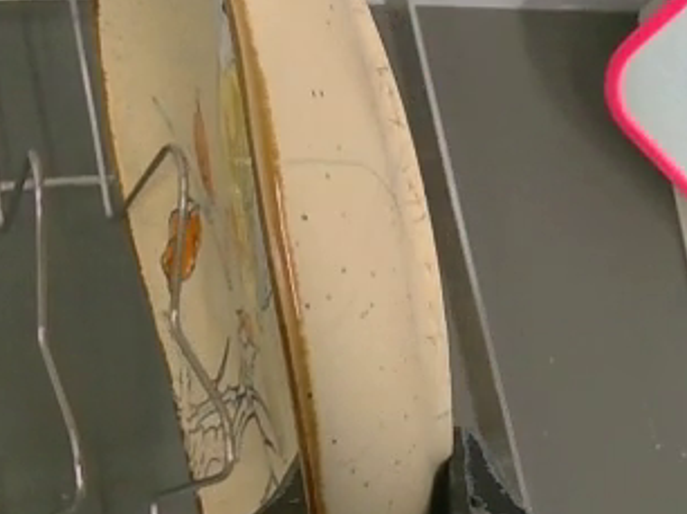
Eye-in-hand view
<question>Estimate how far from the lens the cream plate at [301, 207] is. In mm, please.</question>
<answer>It's 99 millimetres away.</answer>
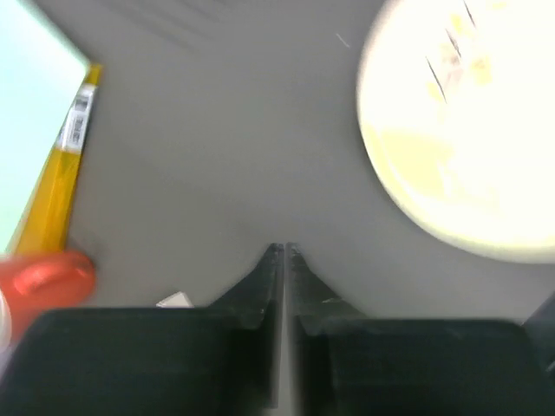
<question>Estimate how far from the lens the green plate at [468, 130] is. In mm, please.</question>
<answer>It's 235 millimetres away.</answer>
